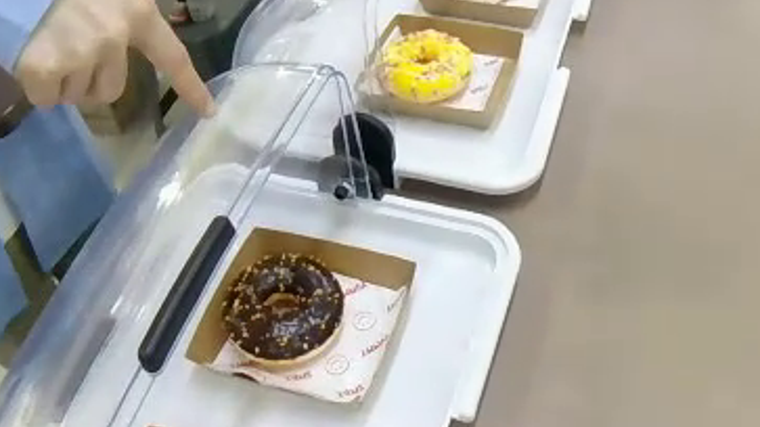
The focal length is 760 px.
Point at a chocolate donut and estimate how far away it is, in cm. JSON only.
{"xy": [285, 304], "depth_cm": 56.8}
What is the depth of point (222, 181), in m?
0.435
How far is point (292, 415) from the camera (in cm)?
53.7
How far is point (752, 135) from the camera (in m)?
0.722
